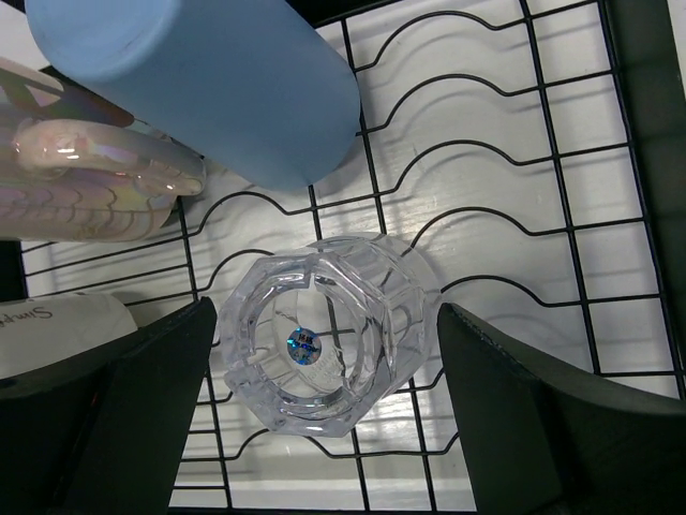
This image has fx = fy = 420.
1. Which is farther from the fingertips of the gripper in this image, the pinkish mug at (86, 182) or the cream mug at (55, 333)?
the cream mug
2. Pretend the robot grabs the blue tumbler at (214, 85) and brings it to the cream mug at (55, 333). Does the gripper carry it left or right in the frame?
left
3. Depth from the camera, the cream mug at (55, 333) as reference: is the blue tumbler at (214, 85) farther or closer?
closer
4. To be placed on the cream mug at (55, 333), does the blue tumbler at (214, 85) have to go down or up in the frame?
down
